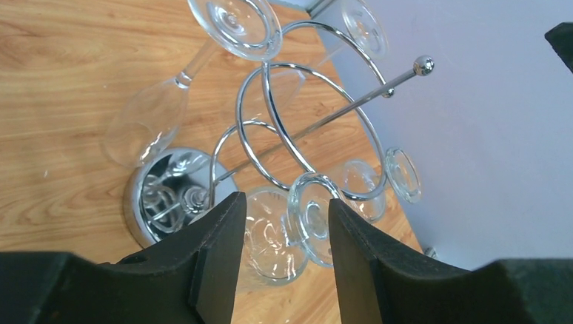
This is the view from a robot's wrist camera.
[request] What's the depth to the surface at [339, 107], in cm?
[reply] 77.3 cm
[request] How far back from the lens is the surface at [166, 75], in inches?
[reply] 17.5 in
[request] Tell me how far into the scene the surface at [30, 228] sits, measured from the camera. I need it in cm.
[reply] 27.9 cm
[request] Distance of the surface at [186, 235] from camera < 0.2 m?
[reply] yes
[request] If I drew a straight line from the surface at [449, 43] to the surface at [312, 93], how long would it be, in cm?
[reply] 33.7 cm
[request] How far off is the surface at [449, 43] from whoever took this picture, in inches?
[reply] 28.4 in
